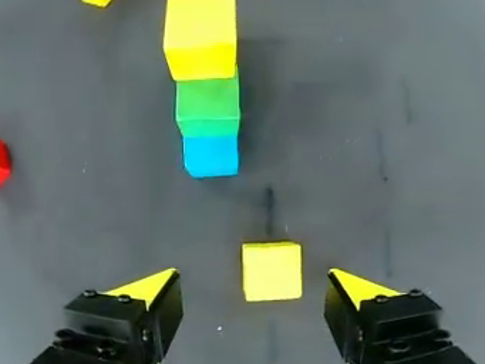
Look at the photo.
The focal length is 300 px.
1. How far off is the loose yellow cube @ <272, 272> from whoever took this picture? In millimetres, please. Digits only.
152
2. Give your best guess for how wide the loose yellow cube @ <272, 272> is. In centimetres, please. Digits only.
3.2
